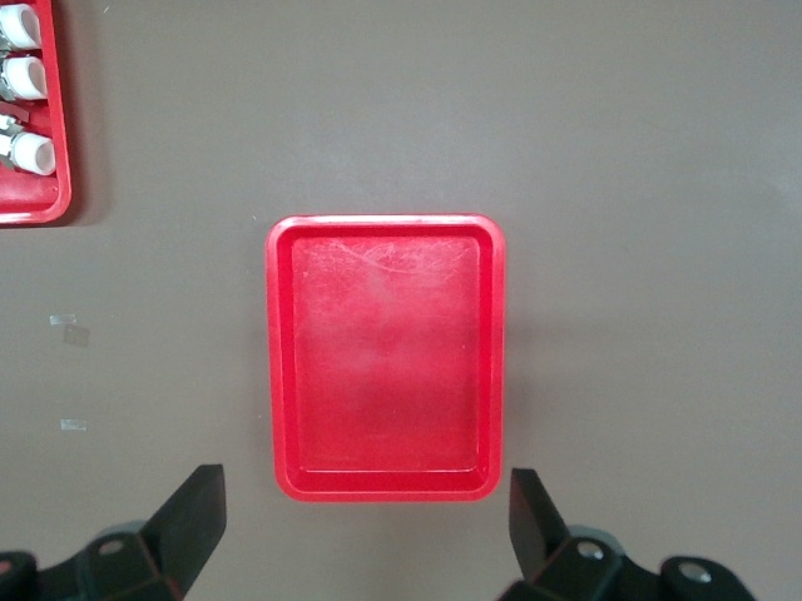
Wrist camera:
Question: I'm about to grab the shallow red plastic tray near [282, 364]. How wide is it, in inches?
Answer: 11

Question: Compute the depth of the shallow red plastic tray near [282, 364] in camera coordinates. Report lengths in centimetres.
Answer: 55

